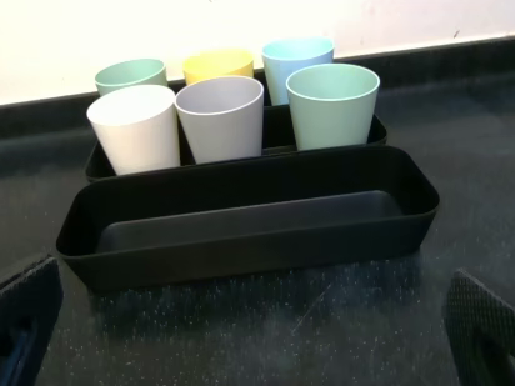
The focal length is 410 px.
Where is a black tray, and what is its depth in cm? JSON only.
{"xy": [316, 206], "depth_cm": 33.8}
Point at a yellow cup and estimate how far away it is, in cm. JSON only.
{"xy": [210, 61], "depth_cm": 43.7}
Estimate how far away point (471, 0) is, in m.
0.464
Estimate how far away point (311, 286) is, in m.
0.270
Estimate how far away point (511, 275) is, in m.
0.259
